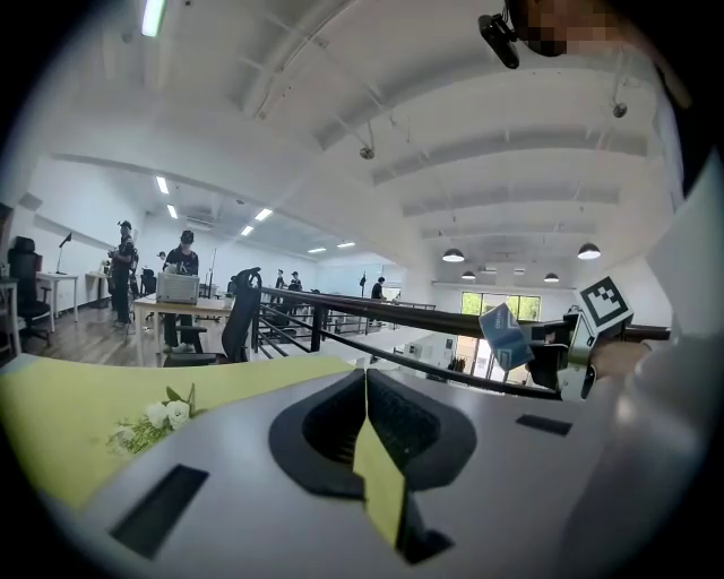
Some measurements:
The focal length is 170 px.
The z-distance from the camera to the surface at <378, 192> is 3.8 m.
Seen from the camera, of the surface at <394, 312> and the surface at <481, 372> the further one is the surface at <481, 372>.
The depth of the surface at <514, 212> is 3.1 m.
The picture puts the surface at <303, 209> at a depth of 2.5 m.
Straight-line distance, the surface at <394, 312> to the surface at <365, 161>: 3.4 m.
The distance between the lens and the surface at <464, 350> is 5.8 m.
